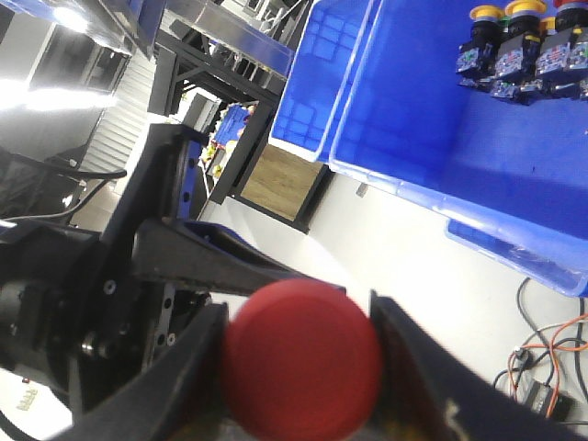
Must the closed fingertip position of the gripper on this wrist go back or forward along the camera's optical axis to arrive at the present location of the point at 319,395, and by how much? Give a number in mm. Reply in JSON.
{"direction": "back", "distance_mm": 22}

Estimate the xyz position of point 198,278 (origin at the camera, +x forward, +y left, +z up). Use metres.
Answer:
(0.169, 0.034, -0.026)

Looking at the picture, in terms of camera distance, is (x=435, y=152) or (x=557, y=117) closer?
(x=557, y=117)

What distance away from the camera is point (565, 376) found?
45.84 inches

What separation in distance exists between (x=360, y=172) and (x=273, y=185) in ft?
8.994

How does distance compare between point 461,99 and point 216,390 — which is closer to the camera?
point 216,390

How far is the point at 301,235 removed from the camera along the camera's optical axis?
10.963ft

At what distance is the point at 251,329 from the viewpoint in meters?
0.099

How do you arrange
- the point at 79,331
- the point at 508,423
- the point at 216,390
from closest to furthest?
the point at 508,423 < the point at 216,390 < the point at 79,331

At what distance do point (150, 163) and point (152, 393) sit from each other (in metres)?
0.136

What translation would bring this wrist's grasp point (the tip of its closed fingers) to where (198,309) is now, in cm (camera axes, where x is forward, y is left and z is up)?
(10.1, 4.7, -1.6)

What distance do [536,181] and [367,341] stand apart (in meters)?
0.440

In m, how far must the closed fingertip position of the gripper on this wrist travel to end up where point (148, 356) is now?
0.096

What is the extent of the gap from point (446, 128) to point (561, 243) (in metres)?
0.416

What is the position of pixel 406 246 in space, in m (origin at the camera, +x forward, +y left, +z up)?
(2.050, -0.522, -0.166)

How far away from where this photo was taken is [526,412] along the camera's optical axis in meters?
0.066

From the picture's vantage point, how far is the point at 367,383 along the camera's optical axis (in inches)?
3.79

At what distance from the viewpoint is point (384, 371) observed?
0.097 meters

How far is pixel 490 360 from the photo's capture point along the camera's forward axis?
1.413 meters

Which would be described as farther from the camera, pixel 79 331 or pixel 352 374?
pixel 79 331

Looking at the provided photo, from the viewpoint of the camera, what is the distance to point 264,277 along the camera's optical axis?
163 millimetres

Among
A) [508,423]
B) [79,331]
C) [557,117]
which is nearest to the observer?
[508,423]

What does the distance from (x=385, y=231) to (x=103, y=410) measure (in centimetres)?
225.7

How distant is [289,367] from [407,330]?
1.02 inches

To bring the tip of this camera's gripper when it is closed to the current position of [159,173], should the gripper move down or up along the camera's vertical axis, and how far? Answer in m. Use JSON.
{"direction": "up", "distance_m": 0.048}

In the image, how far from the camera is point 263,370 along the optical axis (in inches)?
3.79

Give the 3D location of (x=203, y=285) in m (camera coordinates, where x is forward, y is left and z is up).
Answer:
(0.168, 0.033, -0.028)
